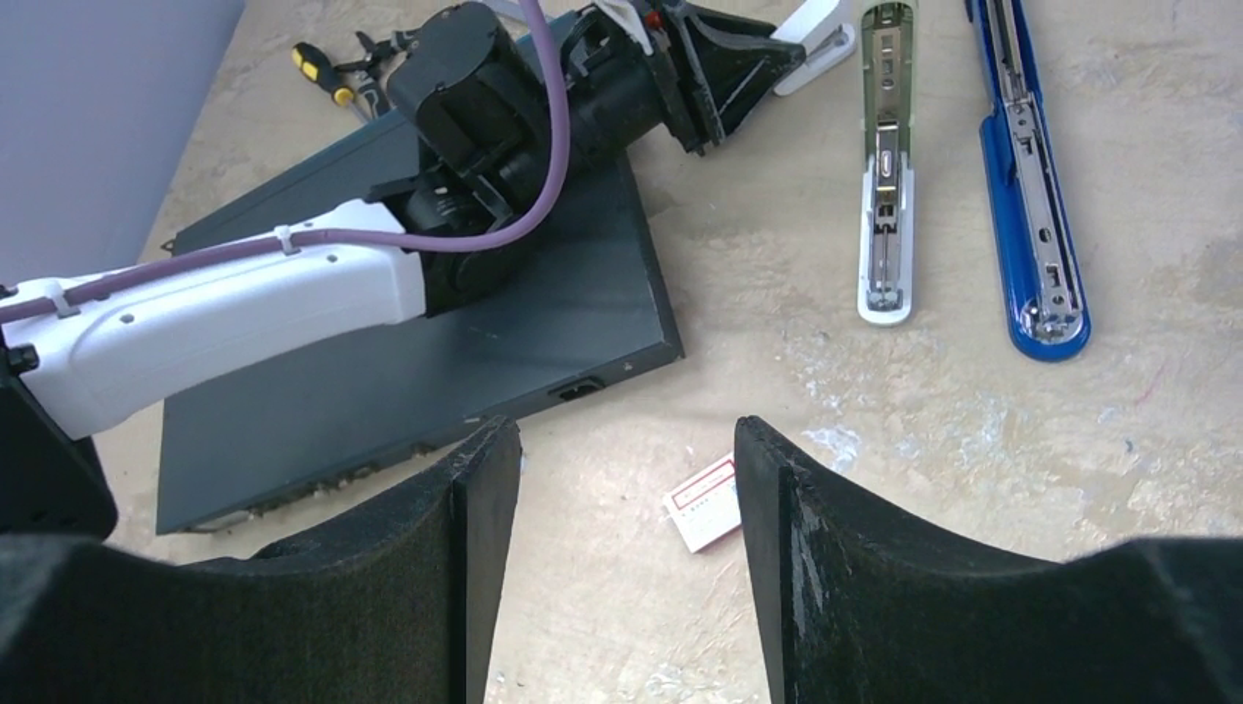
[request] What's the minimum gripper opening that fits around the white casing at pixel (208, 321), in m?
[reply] 0.052
